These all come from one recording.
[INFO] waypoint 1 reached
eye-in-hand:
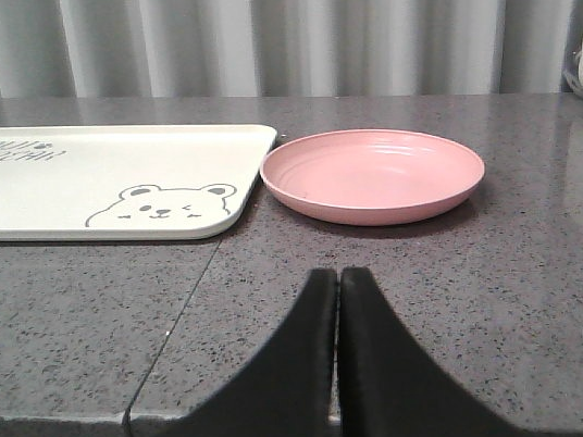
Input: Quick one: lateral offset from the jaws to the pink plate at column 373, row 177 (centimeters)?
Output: Close to 3.5 centimetres to the right.
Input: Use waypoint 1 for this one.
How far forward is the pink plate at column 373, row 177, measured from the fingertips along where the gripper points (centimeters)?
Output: It's 36.4 centimetres.
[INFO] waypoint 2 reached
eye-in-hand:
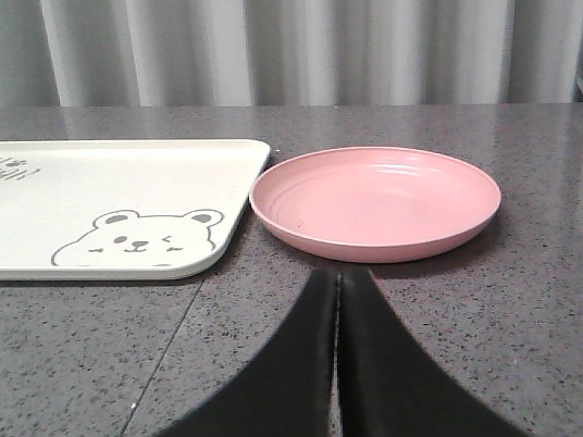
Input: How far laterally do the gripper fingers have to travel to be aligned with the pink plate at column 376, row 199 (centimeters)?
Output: Around 3.4 centimetres to the right.
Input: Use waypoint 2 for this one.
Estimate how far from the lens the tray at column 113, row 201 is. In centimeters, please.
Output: It's roughly 46.8 centimetres from the lens.
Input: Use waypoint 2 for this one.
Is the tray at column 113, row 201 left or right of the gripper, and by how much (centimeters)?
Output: It's 19.1 centimetres to the left.
